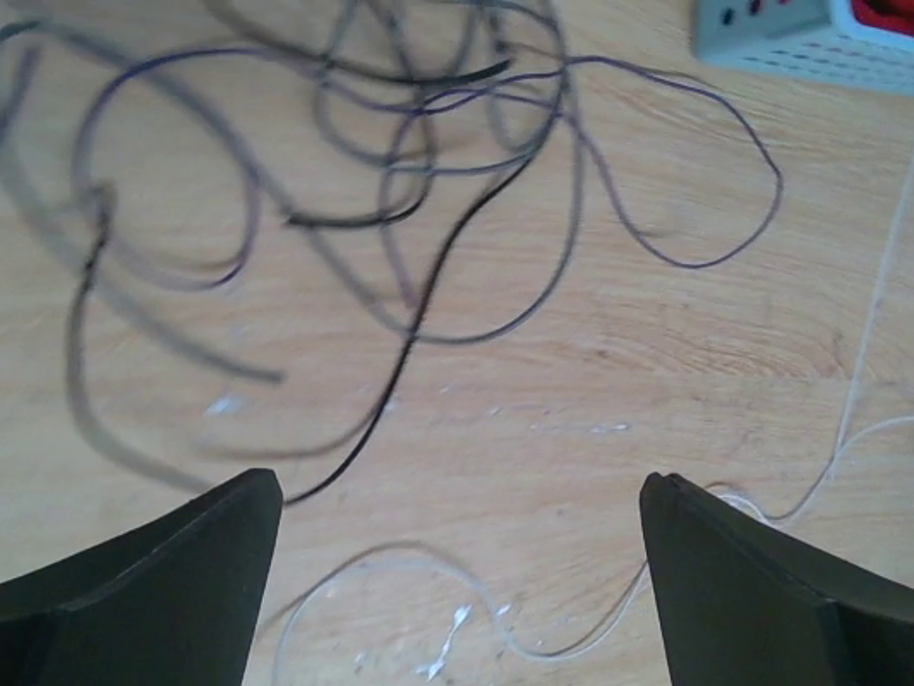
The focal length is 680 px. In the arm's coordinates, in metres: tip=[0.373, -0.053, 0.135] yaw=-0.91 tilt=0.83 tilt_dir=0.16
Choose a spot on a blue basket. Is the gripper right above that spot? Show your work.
Blue basket: pixel (791, 38)
Where the gripper would land: (278, 405)
Offset right in the image ~ 0.203 m
Offset up in the image ~ 0.149 m
Image right, in the arm's axes = (cos(yaw), sin(yaw)) = (cos(-0.91), sin(-0.91)) = (0.614, -0.790)
Image up, in the arm's axes = (-sin(yaw), cos(yaw)) = (0.790, 0.614)
Move = offset right * image right + offset up * image up = 0.203 * (0.614, -0.790) + 0.149 * (0.790, 0.614) = (0.242, -0.069) m
Goal = tip + move = (0.373, -0.053) + (0.242, -0.069) = (0.615, -0.122) m
Distance to move = sqrt(0.242**2 + (-0.069)**2) = 0.252 m
Lined up (within 0.02 m)? 0.252 >= 0.02, so no
